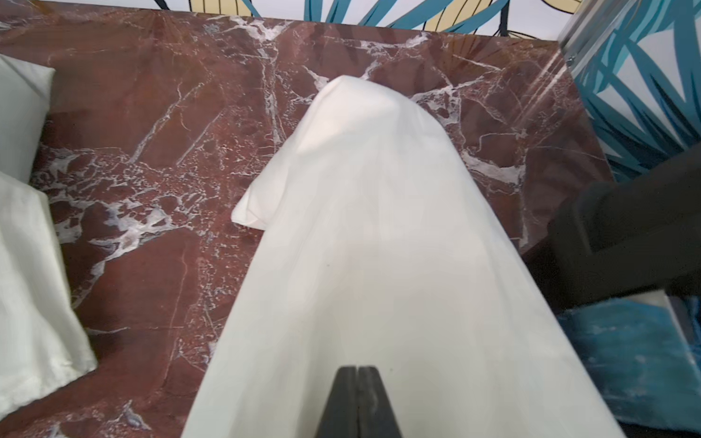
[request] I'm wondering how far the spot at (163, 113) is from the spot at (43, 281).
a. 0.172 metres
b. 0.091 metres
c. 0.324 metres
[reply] a.
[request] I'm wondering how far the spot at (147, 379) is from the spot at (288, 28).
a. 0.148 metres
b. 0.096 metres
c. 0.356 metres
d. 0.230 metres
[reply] c.
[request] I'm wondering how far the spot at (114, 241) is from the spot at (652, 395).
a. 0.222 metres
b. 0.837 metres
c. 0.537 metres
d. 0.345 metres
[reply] d.
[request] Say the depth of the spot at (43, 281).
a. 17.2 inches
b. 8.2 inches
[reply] b.
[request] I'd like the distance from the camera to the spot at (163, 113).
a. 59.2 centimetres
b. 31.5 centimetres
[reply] b.
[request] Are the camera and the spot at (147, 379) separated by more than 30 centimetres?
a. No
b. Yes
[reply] a.
